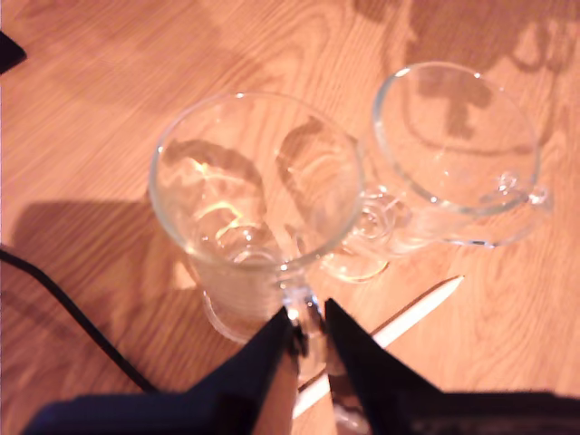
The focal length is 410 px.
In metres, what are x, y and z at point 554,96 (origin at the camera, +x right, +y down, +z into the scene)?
(0.205, -0.105, 0.333)

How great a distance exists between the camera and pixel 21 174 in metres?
0.221

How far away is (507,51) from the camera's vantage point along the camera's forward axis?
340mm

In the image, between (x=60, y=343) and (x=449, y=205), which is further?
(x=60, y=343)

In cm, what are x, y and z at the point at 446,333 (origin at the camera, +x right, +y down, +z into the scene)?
(8.5, 6.2, 23.9)

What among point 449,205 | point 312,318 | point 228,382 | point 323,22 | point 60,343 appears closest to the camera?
point 228,382

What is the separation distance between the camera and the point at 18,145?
0.743 feet

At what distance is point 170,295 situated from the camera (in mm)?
214

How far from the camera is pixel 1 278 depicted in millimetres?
201

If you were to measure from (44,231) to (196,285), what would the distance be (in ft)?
0.268

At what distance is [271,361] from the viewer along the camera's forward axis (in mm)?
92

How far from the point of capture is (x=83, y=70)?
0.252 meters

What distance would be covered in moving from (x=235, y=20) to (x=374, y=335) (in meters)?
0.233

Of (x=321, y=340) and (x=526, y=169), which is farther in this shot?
(x=526, y=169)

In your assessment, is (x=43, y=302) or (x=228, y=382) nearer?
(x=228, y=382)

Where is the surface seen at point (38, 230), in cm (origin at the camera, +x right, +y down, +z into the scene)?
(-13.5, 0.2, 21.3)

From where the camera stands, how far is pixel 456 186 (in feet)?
0.604

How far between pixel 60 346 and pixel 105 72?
16.3 cm

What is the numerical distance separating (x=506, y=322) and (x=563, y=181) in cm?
12.4

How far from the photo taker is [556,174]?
303 mm

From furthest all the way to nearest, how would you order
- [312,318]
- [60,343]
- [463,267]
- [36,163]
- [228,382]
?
[463,267] > [36,163] > [60,343] > [312,318] > [228,382]

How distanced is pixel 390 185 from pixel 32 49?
23.9 cm

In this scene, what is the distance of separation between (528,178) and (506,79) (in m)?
0.223
